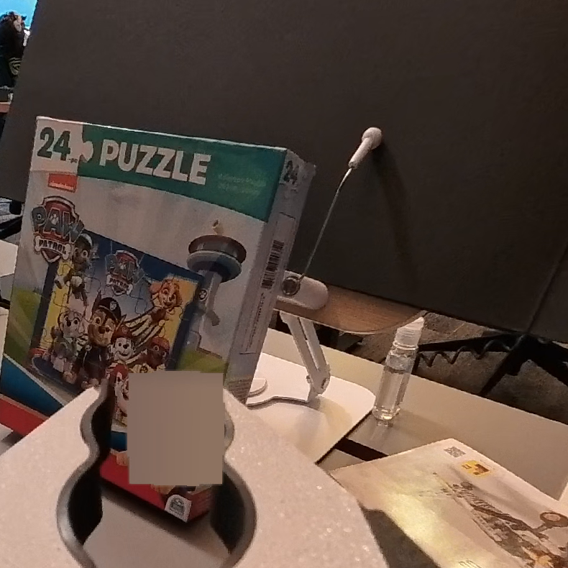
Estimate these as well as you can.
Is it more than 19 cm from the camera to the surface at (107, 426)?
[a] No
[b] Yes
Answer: a
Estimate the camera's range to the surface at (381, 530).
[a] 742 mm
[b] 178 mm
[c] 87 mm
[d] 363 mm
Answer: c
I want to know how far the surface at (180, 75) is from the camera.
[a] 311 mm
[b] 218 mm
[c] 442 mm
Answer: c
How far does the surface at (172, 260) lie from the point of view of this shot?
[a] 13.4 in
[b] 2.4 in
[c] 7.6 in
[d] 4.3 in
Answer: a
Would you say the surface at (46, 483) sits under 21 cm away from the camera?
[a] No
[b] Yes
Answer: b
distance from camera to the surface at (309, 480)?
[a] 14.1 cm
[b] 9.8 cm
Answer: b
